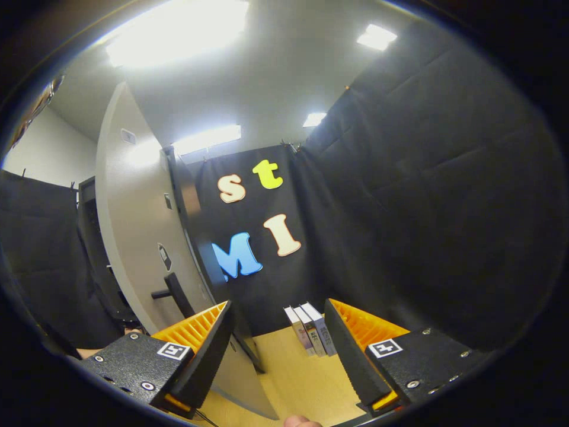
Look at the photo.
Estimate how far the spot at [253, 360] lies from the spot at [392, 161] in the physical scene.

Roughly 790 millimeters.

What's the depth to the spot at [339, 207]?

887 millimeters from the camera.

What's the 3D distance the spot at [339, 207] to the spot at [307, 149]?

approx 458 millimeters

